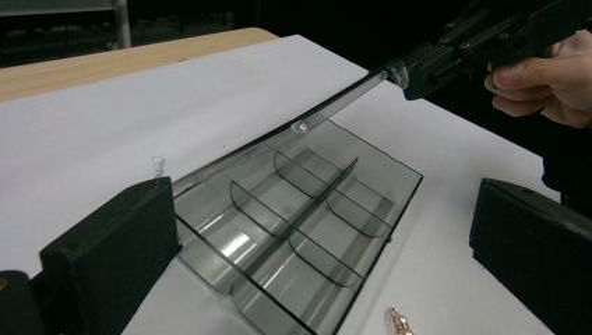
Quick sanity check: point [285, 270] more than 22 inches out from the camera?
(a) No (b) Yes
a
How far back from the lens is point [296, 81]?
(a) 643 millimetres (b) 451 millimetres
b
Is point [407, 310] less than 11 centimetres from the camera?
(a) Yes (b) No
b
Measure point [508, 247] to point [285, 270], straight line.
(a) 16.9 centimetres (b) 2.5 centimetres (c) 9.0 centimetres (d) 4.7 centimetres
a
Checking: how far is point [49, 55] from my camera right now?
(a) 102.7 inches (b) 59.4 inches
b
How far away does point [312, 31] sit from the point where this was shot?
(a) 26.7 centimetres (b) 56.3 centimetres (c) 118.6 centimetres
c
